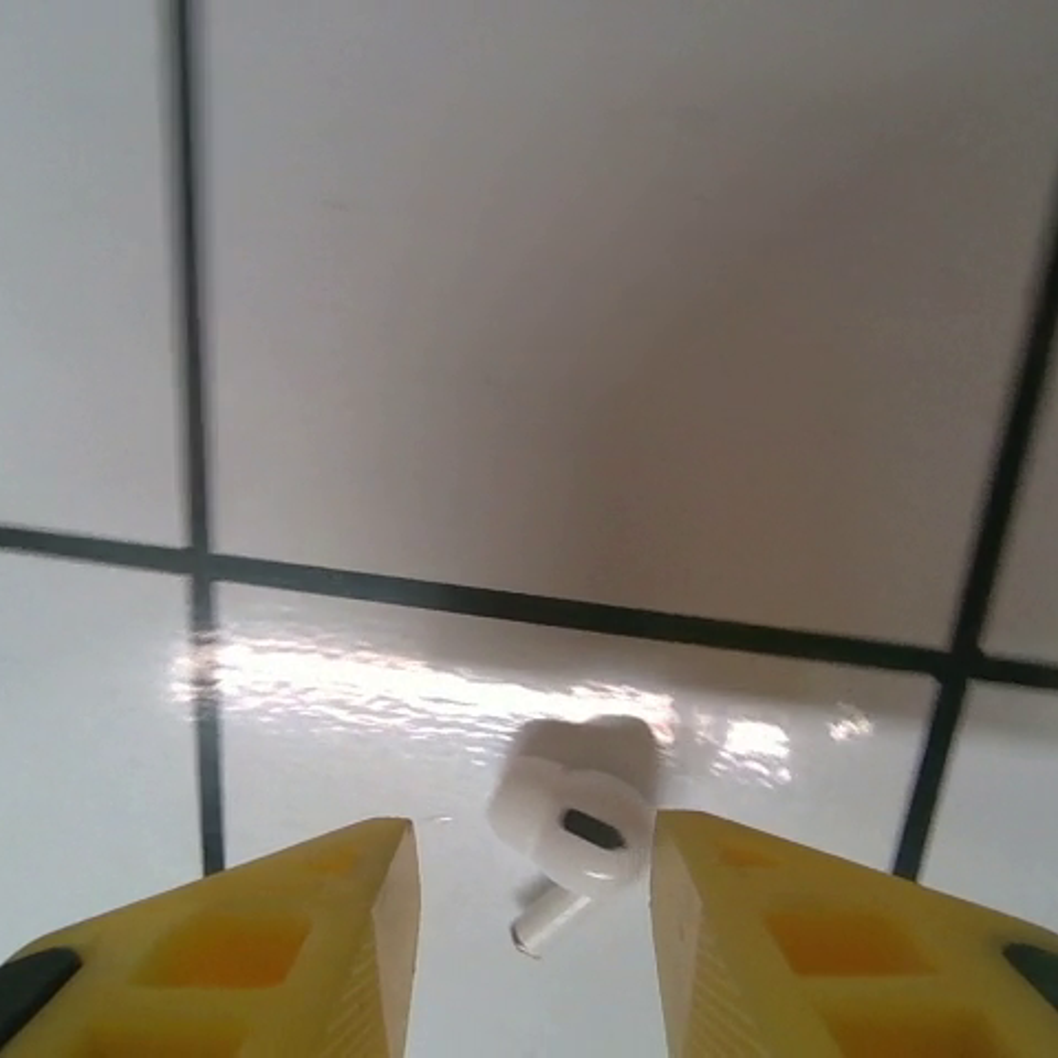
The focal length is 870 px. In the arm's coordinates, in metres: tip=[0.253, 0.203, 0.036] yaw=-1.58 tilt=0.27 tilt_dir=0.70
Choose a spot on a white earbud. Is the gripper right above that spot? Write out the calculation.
White earbud: at (576, 821)
Going straight down, the gripper lands at: (566, 741)
Gap right in the picture ~ 0.002 m
Gap up in the picture ~ -0.007 m
Picture right, in the arm's axes = (cos(yaw), sin(yaw)) = (cos(-1.58), sin(-1.58)) = (-0.009, -1.000)
Picture up, in the arm's axes = (-sin(yaw), cos(yaw)) = (1.000, -0.009)
Move = gap right * picture right + gap up * picture up = 0.002 * (-0.009, -1.000) + (-0.007) * (1.000, -0.009) = (-0.007, -0.002) m
Goal = tip + move = (0.253, 0.203) + (-0.007, -0.002) = (0.246, 0.201) m
Length of the move = sqrt((-0.007)**2 + (-0.002)**2) = 0.007 m
Lined up (within 0.02 m)? 0.007 < 0.02, so yes
